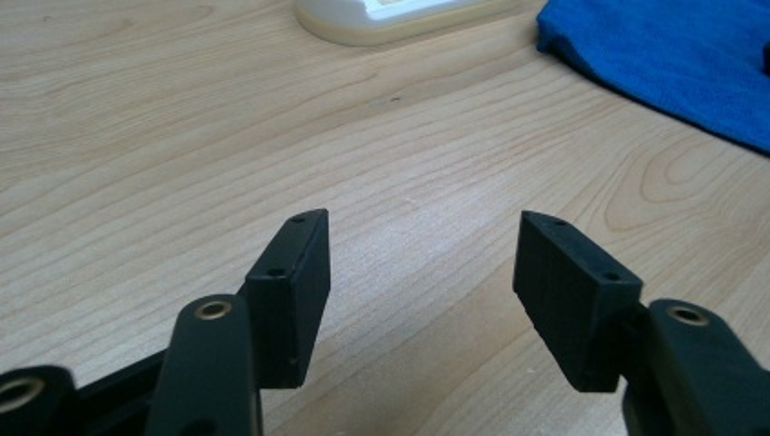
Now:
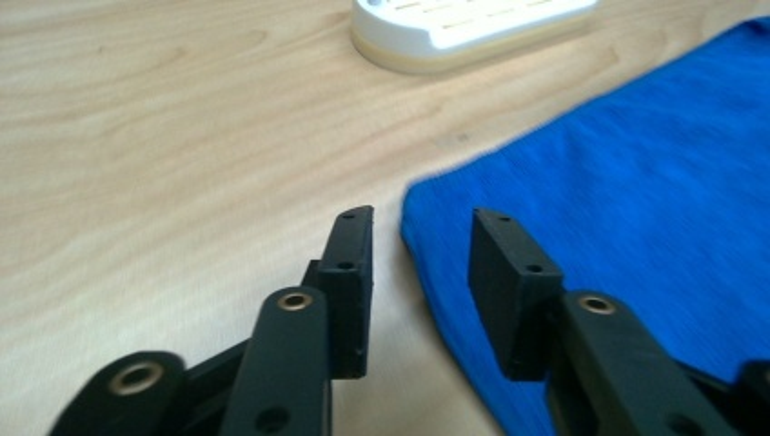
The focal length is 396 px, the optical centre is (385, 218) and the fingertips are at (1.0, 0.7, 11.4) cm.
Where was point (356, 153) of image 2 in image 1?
[295, 112]
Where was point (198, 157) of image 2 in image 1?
[143, 116]
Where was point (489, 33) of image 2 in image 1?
[424, 6]
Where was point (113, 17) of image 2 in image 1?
out of view
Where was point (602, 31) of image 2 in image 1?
[531, 12]
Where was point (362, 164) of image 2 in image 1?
[300, 121]
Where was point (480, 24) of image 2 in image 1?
[416, 2]
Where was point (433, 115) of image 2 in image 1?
[369, 80]
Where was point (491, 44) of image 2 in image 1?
[427, 18]
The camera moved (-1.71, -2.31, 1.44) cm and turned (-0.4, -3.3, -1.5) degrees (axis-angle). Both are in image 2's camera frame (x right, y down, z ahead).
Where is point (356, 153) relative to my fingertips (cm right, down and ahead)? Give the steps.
In image 1: (295, 112)
Lens distortion: small
With the camera's turn undone = (295, 112) rotated by (0.4, 3.3, 1.5) degrees = (321, 108)
Shift in y = 108 − 153 = -45 px
Pixels from centre = 108 − 218 = -110 px
Depth = (focal length × move down − pixels from centre × move ahead) / shift = (396 × (-2.31) − (-110) × 1.44) / (-45) = (-914.76 − (-158.4)) / (-45) = -756.36 / (-45) = 16.8 cm
Right of the camera = (x − centre x) × depth / focal length = (356 − 385) × 16.8 / 396 = -1.2 cm
Down from the camera = (y − centre y) × depth / focal length = (153 − 218) × 16.8 / 396 = -2.8 cm
Offset = (right, down, depth) − fingertips = (-1.2, -2.8, 16.8) − (1.0, 0.7, 11.4) = (-2.2, -3.5, 5.4) cm
Is that point where the fingertips would close? no
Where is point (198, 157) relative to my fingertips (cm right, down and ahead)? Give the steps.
In image 1: (143, 116)
Lens distortion: small
With the camera's turn undone = (143, 116) rotated by (0.4, 3.3, 1.5) degrees = (176, 111)
Shift in y = 111 − 157 = -46 px
Pixels from centre = 111 − 218 = -107 px
Depth = (focal length × move down − pixels from centre × move ahead) / shift = (396 × (-2.31) − (-107) × 1.44) / (-46) = (-914.76 − (-154.08)) / (-46) = -760.68 / (-46) = 16.5 cm
Right of the camera = (x − centre x) × depth / focal length = (198 − 385) × 16.5 / 396 = -7.8 cm
Down from the camera = (y − centre y) × depth / focal length = (157 − 218) × 16.5 / 396 = -2.5 cm
Offset = (right, down, depth) − fingertips = (-7.8, -2.5, 16.5) − (1.0, 0.7, 11.4) = (-8.8, -3.2, 5.1) cm
Is that point where the fingertips would close? no
